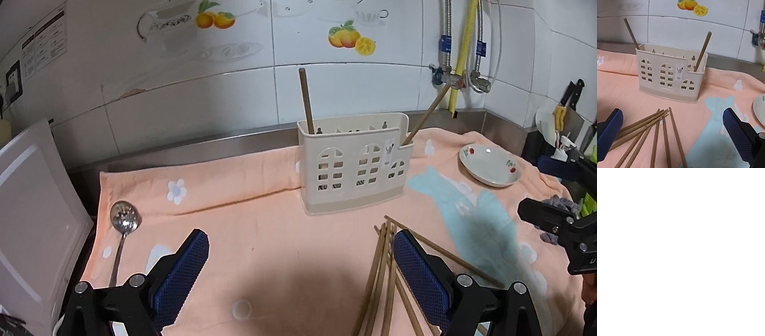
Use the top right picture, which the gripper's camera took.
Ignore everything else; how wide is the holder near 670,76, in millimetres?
187 mm
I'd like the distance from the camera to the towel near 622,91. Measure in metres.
0.401 m
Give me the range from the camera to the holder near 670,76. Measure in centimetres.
34.6 cm
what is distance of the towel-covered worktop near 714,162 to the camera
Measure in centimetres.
21.7 cm
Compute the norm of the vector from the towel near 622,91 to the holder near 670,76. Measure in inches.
6.9 in
